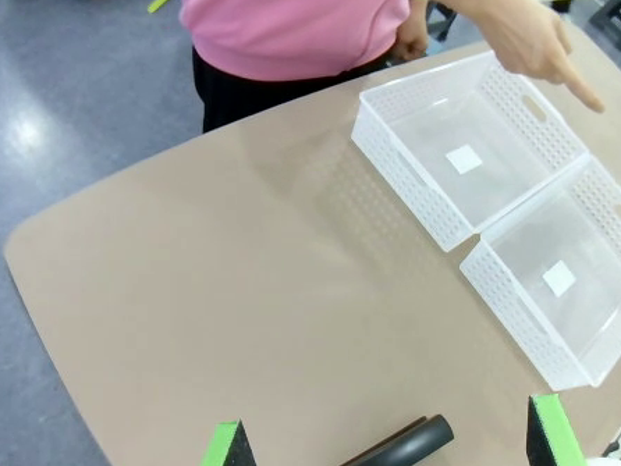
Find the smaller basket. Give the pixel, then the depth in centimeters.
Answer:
[390,174], 60.5 centimeters

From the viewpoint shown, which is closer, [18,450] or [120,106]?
[18,450]

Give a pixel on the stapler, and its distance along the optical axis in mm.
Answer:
(390, 456), 416 mm

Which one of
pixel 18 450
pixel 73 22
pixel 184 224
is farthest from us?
pixel 73 22

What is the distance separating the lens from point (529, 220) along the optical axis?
65.2 centimetres

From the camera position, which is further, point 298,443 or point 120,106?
point 120,106

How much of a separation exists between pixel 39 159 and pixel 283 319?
4.618 feet

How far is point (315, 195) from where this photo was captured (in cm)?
58.4

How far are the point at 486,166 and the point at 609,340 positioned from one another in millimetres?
293

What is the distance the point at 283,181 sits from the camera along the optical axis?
58.3 centimetres

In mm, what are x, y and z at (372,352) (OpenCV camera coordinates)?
(63, 123, 506)

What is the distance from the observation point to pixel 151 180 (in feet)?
1.784

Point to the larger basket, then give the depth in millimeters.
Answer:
(522, 328), 529 millimeters

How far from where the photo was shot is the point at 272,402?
0.458m

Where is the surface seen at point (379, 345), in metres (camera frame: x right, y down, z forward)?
(0.071, 0.117, 0.512)

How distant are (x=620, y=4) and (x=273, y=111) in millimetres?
3475

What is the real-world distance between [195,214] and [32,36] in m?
1.831

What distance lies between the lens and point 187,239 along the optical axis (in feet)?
1.702

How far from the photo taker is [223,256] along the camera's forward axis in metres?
0.520

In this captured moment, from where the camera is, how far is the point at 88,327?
449 mm
